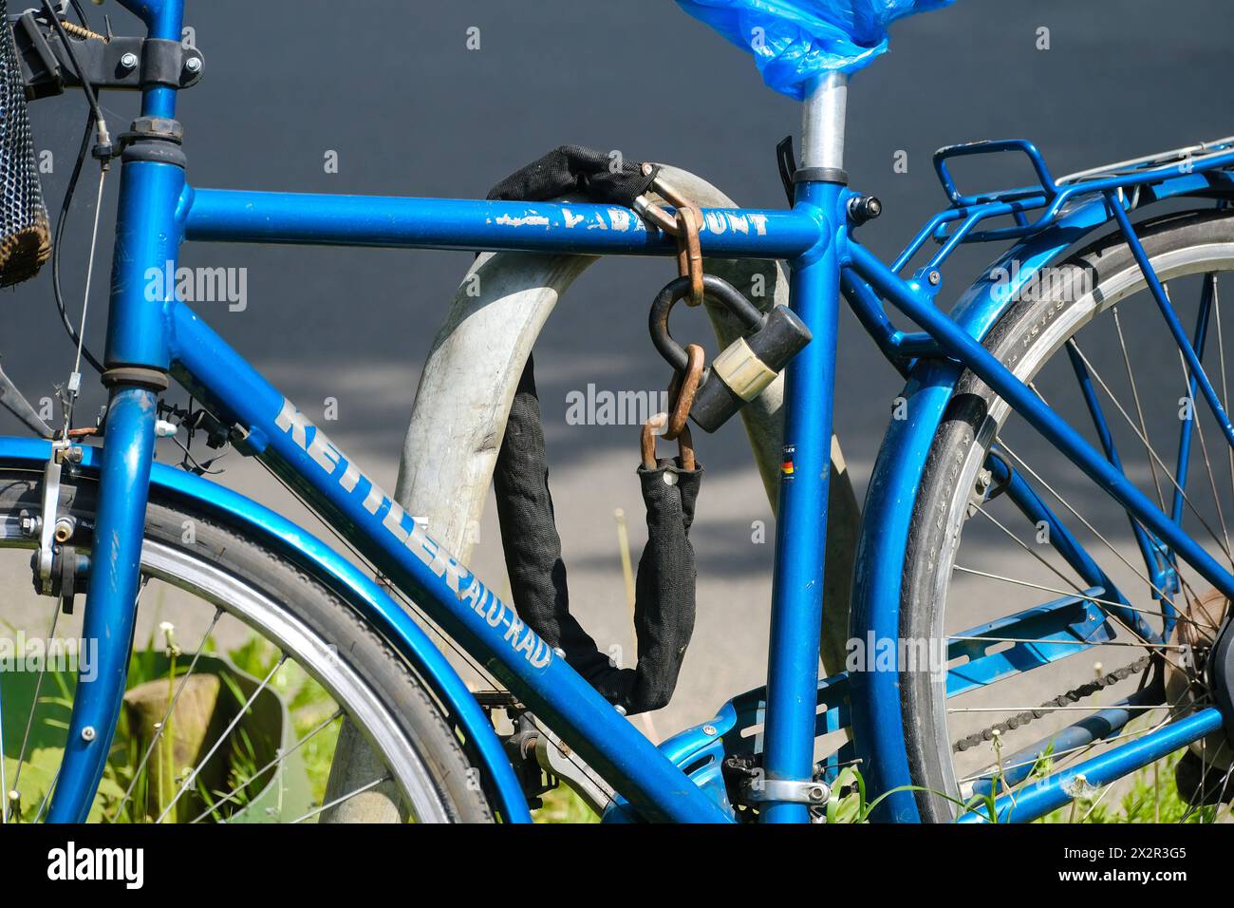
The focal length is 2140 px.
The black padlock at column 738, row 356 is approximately 0.3 feet in width.
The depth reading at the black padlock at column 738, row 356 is 4.9 feet.
